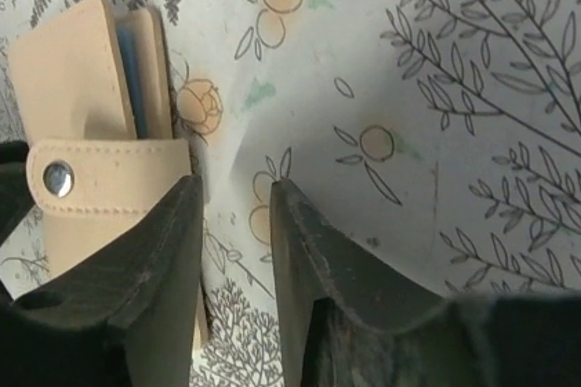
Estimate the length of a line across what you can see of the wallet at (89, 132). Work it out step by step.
True size ≈ 4.1 cm
Edges: (29, 146), (171, 115)
Size in the image = √((171 − 29)² + (146 − 115)²) = 145 px
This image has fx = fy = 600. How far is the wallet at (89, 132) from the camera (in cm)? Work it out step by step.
Distance = focal length × true size ÷ size in the image = 600 × 4.1 ÷ 145 = 17.0 cm
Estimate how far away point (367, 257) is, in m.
0.093
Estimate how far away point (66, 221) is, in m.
0.185
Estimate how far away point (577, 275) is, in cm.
10.7
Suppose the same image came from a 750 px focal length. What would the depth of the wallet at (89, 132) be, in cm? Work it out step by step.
Distance = focal length × true size ÷ size in the image = 750 × 4.1 ÷ 145 = 21.2 cm
